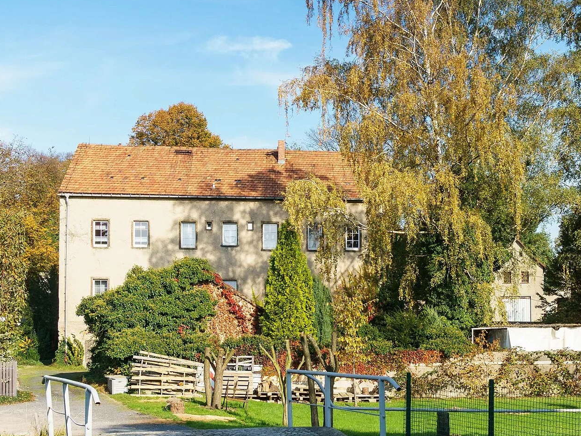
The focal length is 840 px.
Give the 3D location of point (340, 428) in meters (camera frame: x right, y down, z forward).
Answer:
(1.08, 4.53, 18.29)

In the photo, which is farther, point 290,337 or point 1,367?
point 290,337

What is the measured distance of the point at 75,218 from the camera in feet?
128

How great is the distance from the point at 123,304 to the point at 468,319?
11.9 metres

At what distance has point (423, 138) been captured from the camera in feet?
88.9

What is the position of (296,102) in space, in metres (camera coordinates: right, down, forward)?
(0.19, -3.82, 27.75)

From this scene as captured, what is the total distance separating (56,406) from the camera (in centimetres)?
2065

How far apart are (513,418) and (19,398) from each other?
13235 mm

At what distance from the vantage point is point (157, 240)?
39251mm

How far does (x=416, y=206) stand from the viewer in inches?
1028

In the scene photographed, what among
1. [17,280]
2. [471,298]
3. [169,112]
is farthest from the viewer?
[169,112]

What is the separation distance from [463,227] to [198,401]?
972 cm

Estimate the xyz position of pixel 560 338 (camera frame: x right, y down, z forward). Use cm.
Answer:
(893, 399, 2763)

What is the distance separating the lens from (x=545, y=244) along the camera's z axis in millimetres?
36915

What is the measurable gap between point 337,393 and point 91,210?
1725cm

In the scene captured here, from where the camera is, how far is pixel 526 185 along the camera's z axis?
29.2m

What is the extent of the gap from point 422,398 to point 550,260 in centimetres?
1405

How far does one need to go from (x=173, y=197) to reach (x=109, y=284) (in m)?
4.92

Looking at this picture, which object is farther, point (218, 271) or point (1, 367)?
point (218, 271)

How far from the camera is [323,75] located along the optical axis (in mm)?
27909

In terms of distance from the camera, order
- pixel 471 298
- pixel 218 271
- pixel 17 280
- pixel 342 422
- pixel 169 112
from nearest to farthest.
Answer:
pixel 342 422
pixel 17 280
pixel 471 298
pixel 218 271
pixel 169 112

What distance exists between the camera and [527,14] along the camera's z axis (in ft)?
101
